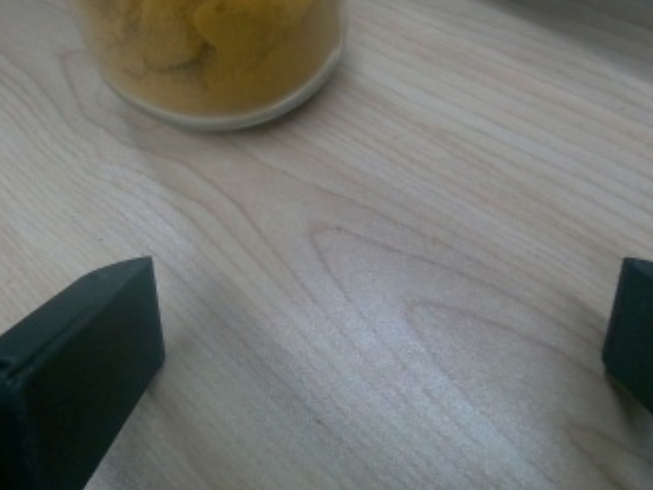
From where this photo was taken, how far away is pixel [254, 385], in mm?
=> Approx. 94 mm
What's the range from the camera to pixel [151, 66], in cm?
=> Approx. 10.3 cm
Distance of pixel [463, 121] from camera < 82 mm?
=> No
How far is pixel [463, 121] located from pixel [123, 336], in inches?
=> Approx. 3.9 in
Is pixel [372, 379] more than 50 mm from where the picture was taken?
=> Yes
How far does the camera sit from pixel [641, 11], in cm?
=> Approx. 14.2 cm
